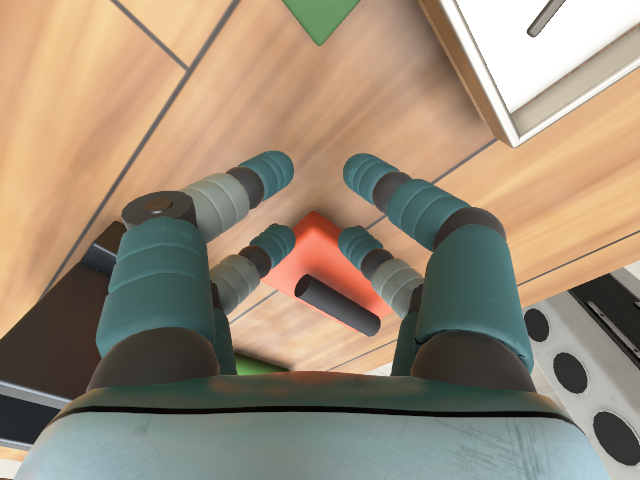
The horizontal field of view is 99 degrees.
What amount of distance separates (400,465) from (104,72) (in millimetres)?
180

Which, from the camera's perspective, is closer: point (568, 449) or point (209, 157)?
point (568, 449)

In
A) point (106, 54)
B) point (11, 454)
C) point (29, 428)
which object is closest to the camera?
point (106, 54)

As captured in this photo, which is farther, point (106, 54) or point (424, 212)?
point (106, 54)

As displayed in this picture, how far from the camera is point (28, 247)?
195 millimetres

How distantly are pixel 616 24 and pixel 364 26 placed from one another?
0.319ft

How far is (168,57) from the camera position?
4.91 inches

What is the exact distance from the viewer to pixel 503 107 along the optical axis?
0.356ft

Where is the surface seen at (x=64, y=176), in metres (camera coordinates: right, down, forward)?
(-0.150, -0.037, 0.161)

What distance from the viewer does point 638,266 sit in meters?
1.214

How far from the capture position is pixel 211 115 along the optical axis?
14.0cm

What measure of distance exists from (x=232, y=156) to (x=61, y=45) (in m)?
0.083

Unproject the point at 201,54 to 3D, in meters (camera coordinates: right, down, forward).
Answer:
(-0.054, -0.084, 0.124)

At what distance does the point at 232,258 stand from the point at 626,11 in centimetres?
18.0

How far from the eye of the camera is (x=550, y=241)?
0.633 feet

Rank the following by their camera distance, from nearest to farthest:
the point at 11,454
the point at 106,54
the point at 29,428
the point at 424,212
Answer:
the point at 424,212 → the point at 106,54 → the point at 29,428 → the point at 11,454

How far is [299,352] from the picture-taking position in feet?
0.939

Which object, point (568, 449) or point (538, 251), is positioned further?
point (538, 251)

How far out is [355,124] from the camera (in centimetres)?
14.3

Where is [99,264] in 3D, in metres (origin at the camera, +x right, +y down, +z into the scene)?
(-0.138, 0.015, 0.172)

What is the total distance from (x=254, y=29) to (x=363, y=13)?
0.154 feet

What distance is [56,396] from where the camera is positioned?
131 mm

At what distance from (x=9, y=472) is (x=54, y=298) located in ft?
7.040
